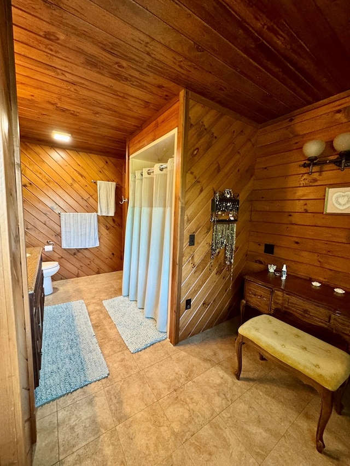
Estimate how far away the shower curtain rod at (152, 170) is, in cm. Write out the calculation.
Endpoints: (140, 173), (167, 165)
True size ≈ 33.4 cm
Apparent size = √((167 − 140)² + (173 − 165)²) = 28 px
Focal length ≈ 180 px
Depth = focal length × true size ÷ apparent size = 180 × 33.4 ÷ 28 = 214.7 cm
